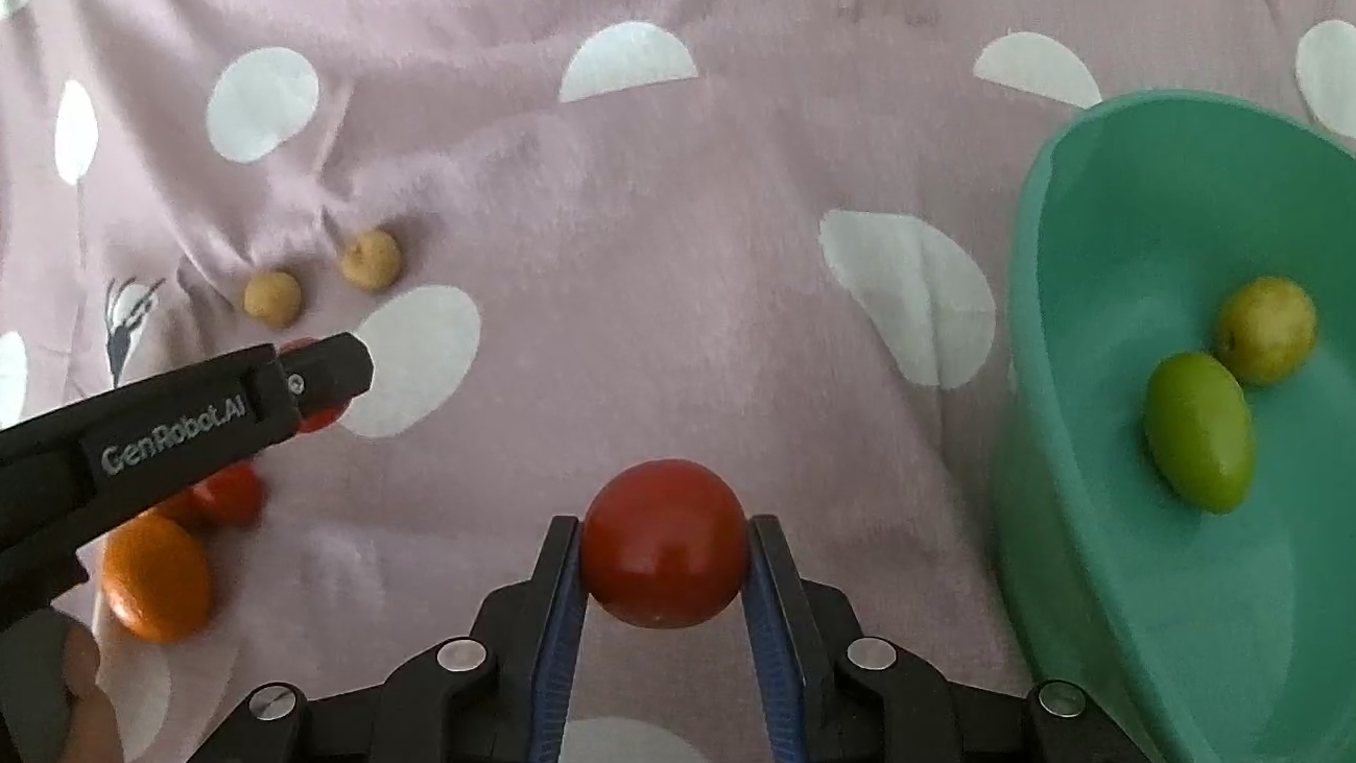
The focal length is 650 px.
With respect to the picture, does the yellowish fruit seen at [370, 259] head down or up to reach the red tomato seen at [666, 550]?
down

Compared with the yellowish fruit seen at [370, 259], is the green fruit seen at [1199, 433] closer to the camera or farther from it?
closer

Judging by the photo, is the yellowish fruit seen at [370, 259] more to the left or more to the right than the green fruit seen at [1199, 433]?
left

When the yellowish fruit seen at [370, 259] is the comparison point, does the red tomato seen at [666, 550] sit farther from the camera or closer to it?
closer

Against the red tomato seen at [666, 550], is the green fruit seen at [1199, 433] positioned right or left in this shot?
right

